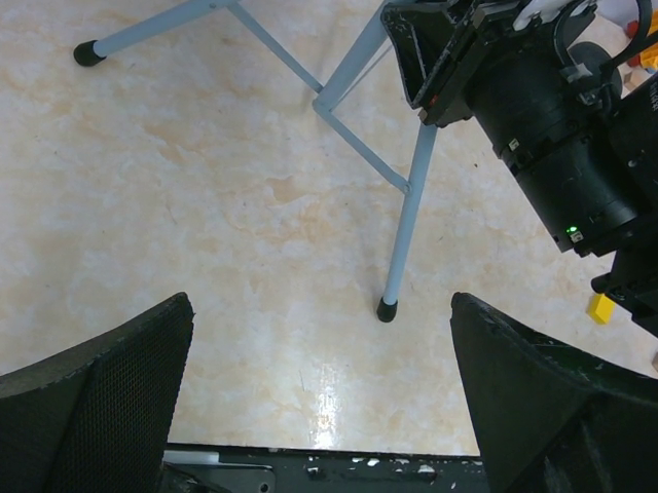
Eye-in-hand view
### How far would my fingertips travel in a straight line to get to the stand at 92,51? Use centimetres. Answer in JSON.
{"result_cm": 36.7}

### Quick check: fingertips to the tripod leg at 422,156, along the approach axis, how far? Use centimetres. Answer in JSON.
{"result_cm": 20.0}

### Which way should I jog the tool to line it up with the tripod leg at 422,156, left or right? Answer in JSON.
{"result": "right"}

